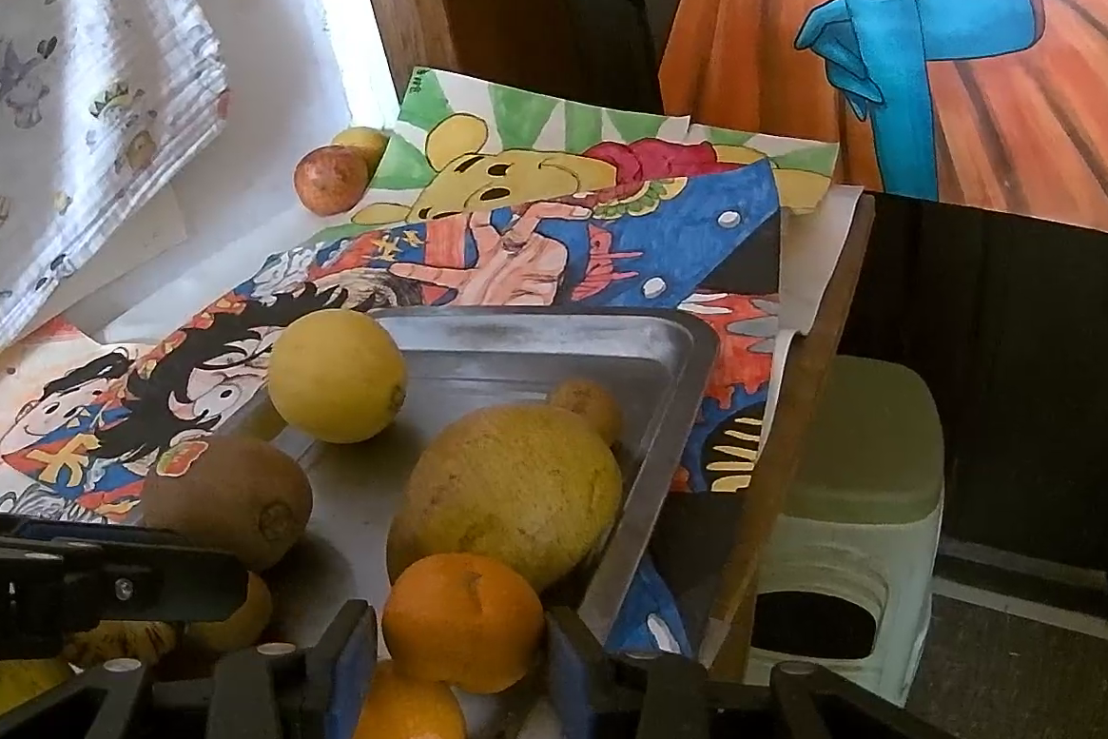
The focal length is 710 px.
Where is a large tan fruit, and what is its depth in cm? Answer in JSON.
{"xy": [521, 486], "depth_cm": 18.0}
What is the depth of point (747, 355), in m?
0.266
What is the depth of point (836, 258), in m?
0.346
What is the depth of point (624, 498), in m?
0.226
